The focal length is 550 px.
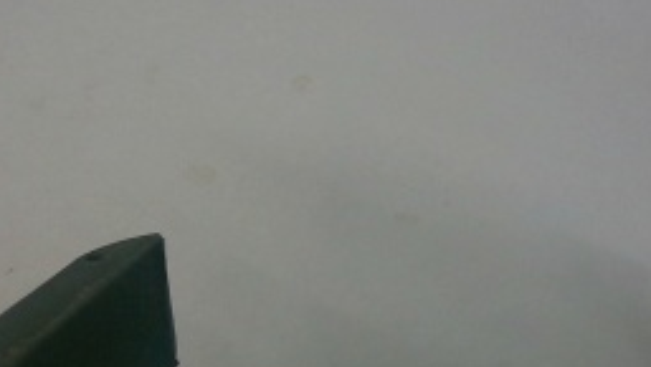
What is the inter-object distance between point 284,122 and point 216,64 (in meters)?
0.035

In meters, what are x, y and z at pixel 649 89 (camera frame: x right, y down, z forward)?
(0.102, -0.030, 0.165)

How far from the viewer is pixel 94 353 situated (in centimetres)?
7.0

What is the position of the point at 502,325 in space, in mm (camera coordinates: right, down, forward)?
(42, 34, 125)

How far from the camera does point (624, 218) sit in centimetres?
13.9

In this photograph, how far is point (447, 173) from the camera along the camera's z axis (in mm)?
152

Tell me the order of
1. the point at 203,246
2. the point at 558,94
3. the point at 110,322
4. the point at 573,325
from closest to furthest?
the point at 110,322
the point at 573,325
the point at 203,246
the point at 558,94

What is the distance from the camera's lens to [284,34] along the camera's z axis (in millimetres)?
192

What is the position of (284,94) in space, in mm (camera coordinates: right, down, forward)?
(-12, -27, 175)

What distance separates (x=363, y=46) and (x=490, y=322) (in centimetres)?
10.2

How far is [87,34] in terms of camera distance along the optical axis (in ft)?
0.656

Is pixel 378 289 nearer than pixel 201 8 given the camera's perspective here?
Yes

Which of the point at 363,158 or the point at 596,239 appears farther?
the point at 363,158

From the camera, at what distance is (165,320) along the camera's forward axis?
8.7 centimetres

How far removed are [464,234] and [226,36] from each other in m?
0.107

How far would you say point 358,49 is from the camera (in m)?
0.185

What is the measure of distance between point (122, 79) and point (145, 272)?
0.391 feet

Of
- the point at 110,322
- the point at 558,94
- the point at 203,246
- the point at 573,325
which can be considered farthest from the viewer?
the point at 558,94

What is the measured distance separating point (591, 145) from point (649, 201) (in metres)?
0.023

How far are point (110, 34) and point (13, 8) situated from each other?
0.136 ft

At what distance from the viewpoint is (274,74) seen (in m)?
0.180

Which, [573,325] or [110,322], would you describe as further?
[573,325]

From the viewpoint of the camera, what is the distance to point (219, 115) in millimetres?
172
